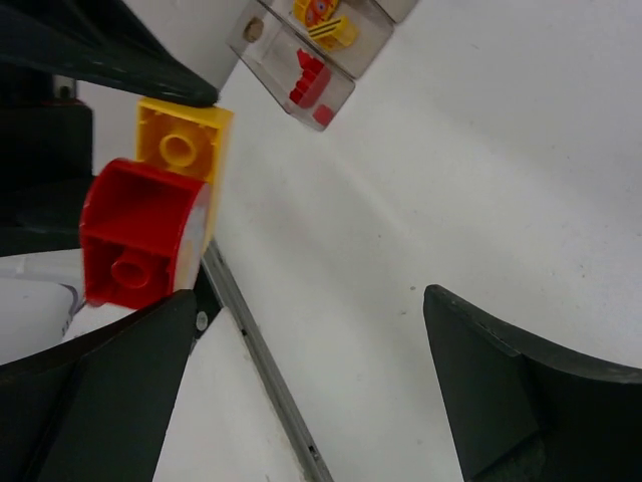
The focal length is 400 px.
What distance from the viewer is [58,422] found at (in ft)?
0.239

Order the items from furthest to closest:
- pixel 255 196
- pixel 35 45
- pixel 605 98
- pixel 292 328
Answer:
pixel 255 196, pixel 292 328, pixel 605 98, pixel 35 45

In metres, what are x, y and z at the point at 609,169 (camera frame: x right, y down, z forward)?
(0.223, -0.058, 0.305)

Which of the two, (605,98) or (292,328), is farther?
(292,328)

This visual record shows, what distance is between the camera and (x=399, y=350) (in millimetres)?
396

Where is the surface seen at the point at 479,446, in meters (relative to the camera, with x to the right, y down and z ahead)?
(0.039, 0.050, 0.097)

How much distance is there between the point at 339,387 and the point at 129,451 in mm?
360

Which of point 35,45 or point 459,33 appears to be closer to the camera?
point 35,45

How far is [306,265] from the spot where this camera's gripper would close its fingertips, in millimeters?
353

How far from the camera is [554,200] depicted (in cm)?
32.7

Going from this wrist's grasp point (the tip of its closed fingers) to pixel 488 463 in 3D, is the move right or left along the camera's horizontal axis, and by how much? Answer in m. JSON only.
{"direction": "right", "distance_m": 0.044}

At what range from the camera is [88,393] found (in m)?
0.082

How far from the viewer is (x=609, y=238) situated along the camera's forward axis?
298 mm

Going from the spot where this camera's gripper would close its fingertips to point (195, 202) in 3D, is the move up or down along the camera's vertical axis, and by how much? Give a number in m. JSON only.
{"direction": "up", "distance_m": 0.033}

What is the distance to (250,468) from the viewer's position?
50.0cm

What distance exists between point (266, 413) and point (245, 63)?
0.522 meters

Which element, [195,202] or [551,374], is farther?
[195,202]

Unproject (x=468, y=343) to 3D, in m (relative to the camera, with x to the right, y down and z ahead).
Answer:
(0.038, 0.026, 0.104)

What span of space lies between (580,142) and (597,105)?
0.031 metres

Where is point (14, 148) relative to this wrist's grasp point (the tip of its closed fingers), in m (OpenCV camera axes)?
(-0.134, -0.062, 0.028)

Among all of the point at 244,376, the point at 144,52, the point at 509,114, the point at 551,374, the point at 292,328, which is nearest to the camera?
the point at 551,374

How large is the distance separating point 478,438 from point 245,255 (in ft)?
1.688

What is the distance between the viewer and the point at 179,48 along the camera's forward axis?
28.05 inches

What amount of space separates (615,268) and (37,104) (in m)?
0.375

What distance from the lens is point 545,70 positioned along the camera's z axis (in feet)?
1.147

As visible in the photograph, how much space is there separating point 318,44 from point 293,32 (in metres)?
0.090

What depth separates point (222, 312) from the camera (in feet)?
1.944
